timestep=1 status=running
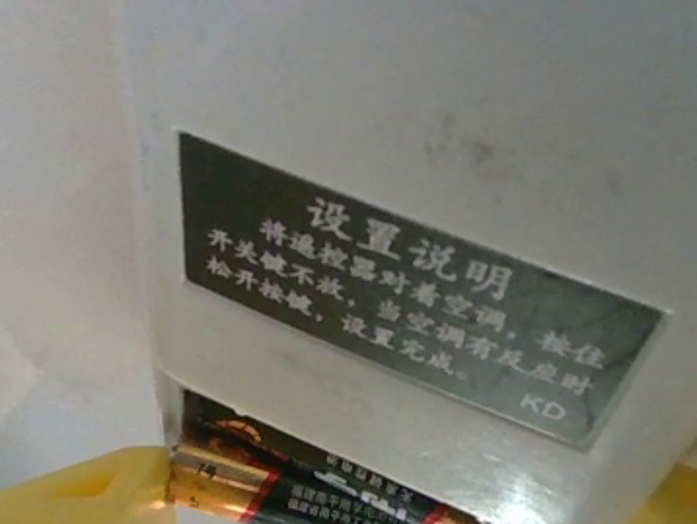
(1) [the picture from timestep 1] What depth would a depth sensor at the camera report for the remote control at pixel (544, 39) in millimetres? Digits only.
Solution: 44
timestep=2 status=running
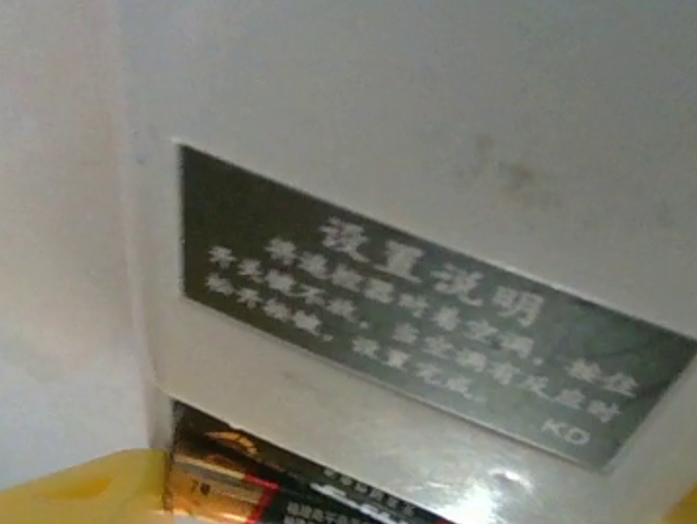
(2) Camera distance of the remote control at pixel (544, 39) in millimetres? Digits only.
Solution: 39
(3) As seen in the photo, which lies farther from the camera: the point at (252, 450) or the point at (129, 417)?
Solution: point at (129, 417)
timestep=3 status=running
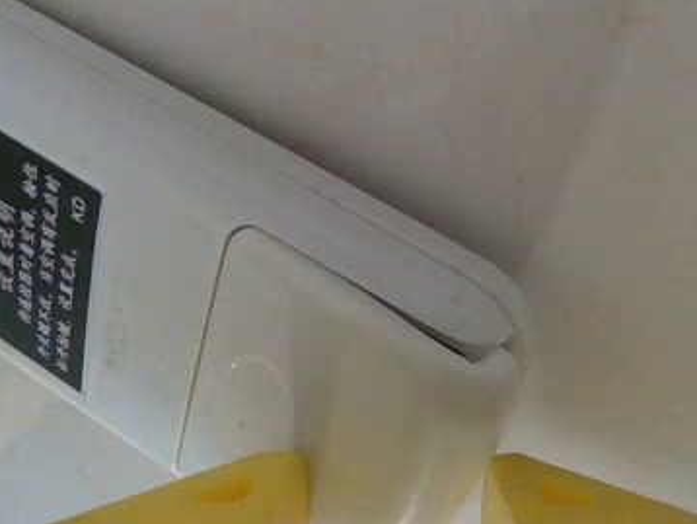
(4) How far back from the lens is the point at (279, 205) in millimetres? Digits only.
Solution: 83
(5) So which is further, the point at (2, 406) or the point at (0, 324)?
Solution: point at (2, 406)
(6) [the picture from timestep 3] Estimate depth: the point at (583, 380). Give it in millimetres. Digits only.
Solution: 94
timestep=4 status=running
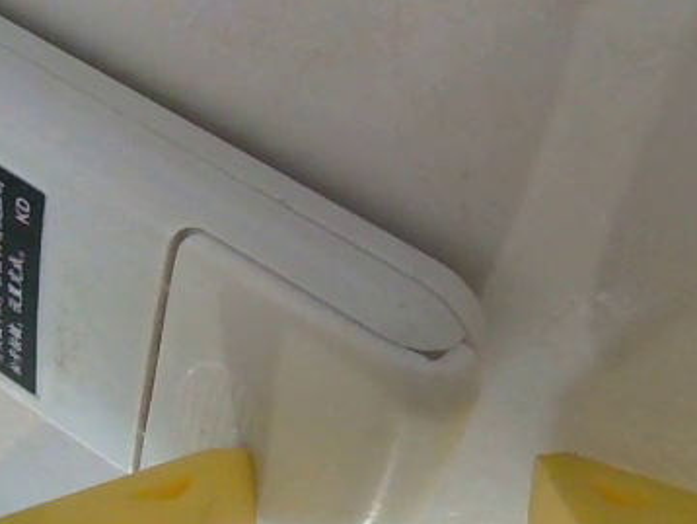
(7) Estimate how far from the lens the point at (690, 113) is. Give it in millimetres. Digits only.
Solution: 68
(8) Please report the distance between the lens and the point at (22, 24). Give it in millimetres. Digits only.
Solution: 101
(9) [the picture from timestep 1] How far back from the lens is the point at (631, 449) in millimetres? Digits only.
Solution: 62
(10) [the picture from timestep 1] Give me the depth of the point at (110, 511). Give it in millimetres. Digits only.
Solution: 76
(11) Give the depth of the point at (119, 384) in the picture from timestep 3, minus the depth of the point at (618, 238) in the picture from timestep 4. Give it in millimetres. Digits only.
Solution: 24
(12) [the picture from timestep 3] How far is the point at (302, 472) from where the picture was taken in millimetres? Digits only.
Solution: 91
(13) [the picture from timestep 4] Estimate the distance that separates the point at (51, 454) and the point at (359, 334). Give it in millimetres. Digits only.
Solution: 101
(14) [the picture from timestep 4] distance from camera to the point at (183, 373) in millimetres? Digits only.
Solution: 91
